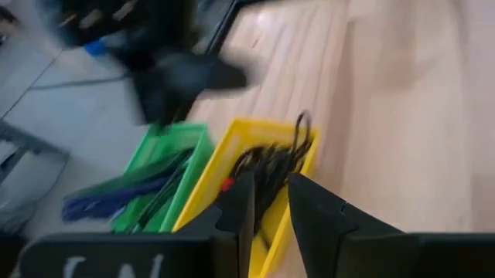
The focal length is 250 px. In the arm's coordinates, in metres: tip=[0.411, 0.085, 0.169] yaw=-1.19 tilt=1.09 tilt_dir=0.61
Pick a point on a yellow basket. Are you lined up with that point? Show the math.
Yellow basket: at (250, 133)
Spot straight below the gripper: (335, 270)
Offset right in the picture: about -0.064 m
Offset up in the picture: about 0.150 m
Picture right, in the arm's axes = (cos(yaw), sin(yaw)) = (cos(-1.19), sin(-1.19)) = (0.372, -0.928)
Picture up, in the arm's axes = (-sin(yaw), cos(yaw)) = (0.928, 0.372)
Move = offset right * picture right + offset up * picture up = -0.064 * (0.372, -0.928) + 0.150 * (0.928, 0.372) = (0.115, 0.115) m
Goal = tip + move = (0.411, 0.085) + (0.115, 0.115) = (0.526, 0.200) m
Length of the move = sqrt(0.115^2 + 0.115^2) = 0.163 m
Lined up (within 0.02 m)? 0.163 >= 0.02, so no
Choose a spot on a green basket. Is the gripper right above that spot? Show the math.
Green basket: at (184, 136)
Spot straight below the gripper: (335, 270)
Offset right in the picture: about -0.175 m
Offset up in the picture: about 0.191 m
Picture right, in the arm's axes = (cos(yaw), sin(yaw)) = (cos(-1.19), sin(-1.19)) = (0.372, -0.928)
Picture up, in the arm's axes = (-sin(yaw), cos(yaw)) = (0.928, 0.372)
Move = offset right * picture right + offset up * picture up = -0.175 * (0.372, -0.928) + 0.191 * (0.928, 0.372) = (0.112, 0.233) m
Goal = tip + move = (0.411, 0.085) + (0.112, 0.233) = (0.523, 0.318) m
Length of the move = sqrt(0.112^2 + 0.233^2) = 0.259 m
Lined up (within 0.02 m)? 0.259 >= 0.02, so no
